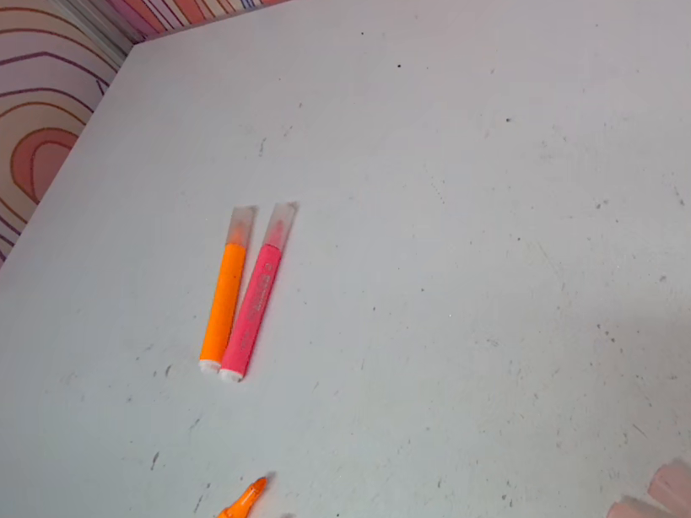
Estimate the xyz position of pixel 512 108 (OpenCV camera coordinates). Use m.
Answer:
(0.128, -0.109, 0.419)

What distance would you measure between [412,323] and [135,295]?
0.918 ft

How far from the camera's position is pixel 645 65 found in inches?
14.42

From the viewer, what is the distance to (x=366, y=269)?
1.374 feet

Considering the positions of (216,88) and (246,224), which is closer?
(246,224)

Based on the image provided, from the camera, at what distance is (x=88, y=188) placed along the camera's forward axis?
70.2 cm

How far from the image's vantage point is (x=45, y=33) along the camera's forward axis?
2.689 ft

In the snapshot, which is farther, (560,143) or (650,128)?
(560,143)

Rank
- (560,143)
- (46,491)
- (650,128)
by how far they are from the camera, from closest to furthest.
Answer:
(650,128)
(560,143)
(46,491)

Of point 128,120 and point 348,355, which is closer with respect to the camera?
point 348,355

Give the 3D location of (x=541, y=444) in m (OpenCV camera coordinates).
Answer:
(0.103, 0.092, 0.284)

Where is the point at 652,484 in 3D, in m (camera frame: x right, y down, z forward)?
(0.145, 0.101, 0.241)

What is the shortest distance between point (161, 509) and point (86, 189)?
391 millimetres

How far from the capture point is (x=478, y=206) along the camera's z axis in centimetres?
39.0

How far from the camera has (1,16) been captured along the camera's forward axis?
2.570ft

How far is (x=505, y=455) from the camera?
29.3cm

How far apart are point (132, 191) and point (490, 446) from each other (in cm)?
47.2

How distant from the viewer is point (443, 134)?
17.60 inches

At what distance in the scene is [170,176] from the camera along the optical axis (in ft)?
2.051

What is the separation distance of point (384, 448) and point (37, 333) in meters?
0.393

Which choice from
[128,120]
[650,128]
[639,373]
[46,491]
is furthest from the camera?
[128,120]

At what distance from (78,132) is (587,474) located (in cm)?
77.1

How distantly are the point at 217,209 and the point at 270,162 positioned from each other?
0.060 m
